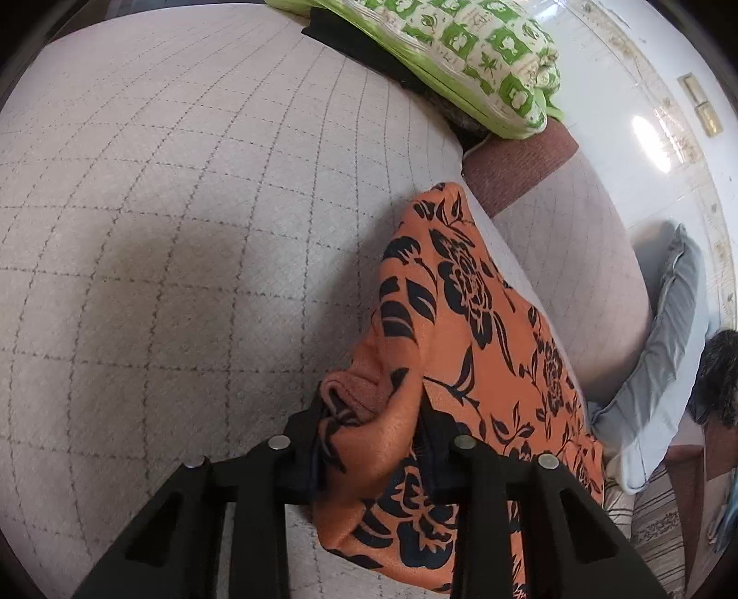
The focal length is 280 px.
Between the orange floral garment @ <466, 323> and the quilted bed @ <185, 208>, the one lying at greater depth is the orange floral garment.
Between the point at <292, 380> and the point at <324, 409>, the one lying at greater depth is the point at <292, 380>.
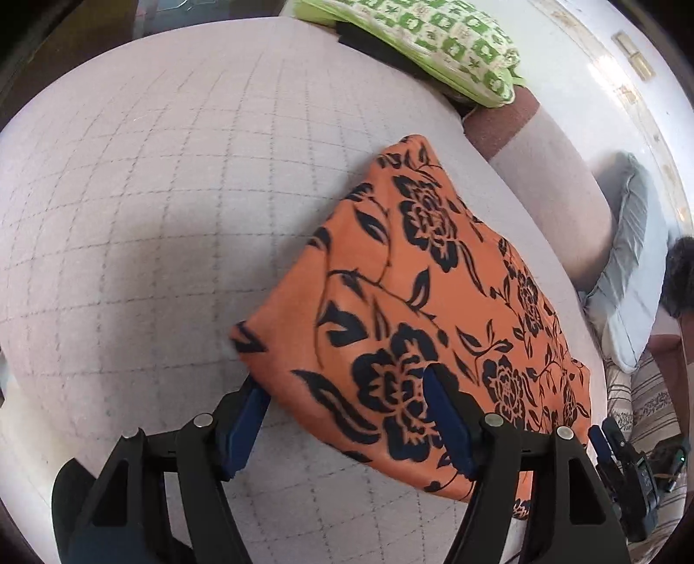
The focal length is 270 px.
Between the point at <351, 134> and the orange cloth @ <433, 303>, the one lying at greater depth is the point at <351, 134>.
Between the pale quilted bed @ <152, 216> and the pinkish bolster @ <554, 182>, the one lying at greater depth is the pinkish bolster.
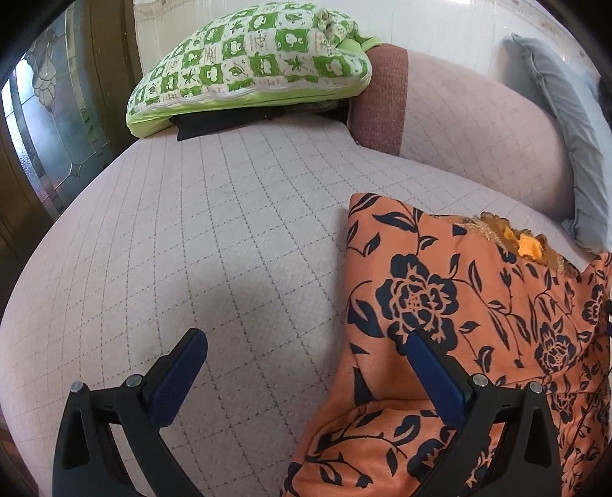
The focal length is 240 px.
Between the point at <388, 425> and the pink quilted couch seat @ <230, 229>, the one lying at greater depth is the pink quilted couch seat @ <230, 229>.
Between the point at <395, 442> and the point at <119, 295>, the one lying at greater depth is the point at <119, 295>.
